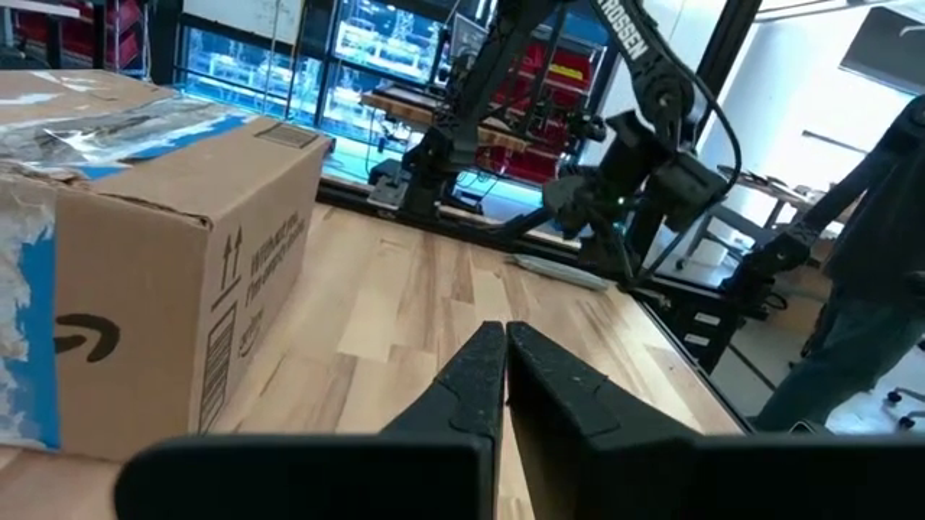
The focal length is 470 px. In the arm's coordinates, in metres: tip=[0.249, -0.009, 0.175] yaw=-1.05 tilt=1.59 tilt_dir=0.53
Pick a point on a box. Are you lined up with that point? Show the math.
Box: pixel (146, 246)
Spot straight below the gripper: below the image
Error right in the image ~ -0.150 m
Error up in the image ~ 0.108 m
Image right, in the arm's axes = (cos(yaw), sin(yaw)) = (cos(-1.05), sin(-1.05)) = (0.498, -0.867)
Image up, in the arm's axes = (-sin(yaw), cos(yaw)) = (0.867, 0.498)
Move = error right * image right + error up * image up = -0.150 * (0.498, -0.867) + 0.108 * (0.867, 0.498) = (0.019, 0.184) m
Target = tip + move = (0.249, -0.009) + (0.019, 0.184) = (0.268, 0.175) m
Length of the move = sqrt(0.019**2 + 0.184**2) = 0.185 m
Lined up (within 0.02 m)? 0.185 >= 0.02, so no
